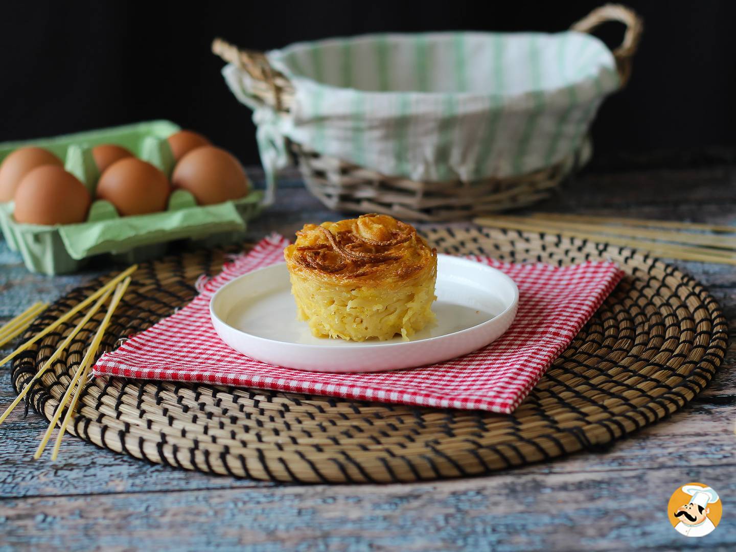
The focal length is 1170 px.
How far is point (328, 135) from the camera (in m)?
0.82
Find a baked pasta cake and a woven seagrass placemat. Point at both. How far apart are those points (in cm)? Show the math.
Baked pasta cake: at (362, 277), depth ≈ 58.7 cm
Woven seagrass placemat: at (398, 439), depth ≈ 52.5 cm
Offset in the image plane ≈ 7.5 cm
Depth offset = 58.7 - 52.5 = 6.2 cm
Straight-line distance = √(offset in the image plane² + depth offset²) = √(7.5² + 6.2²) = 9.7 cm
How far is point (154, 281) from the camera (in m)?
0.73
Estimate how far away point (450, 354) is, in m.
0.58
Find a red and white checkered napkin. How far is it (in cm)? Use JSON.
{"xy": [414, 386], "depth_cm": 55.3}
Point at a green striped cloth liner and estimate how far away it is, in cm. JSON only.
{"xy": [438, 101], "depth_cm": 78.6}
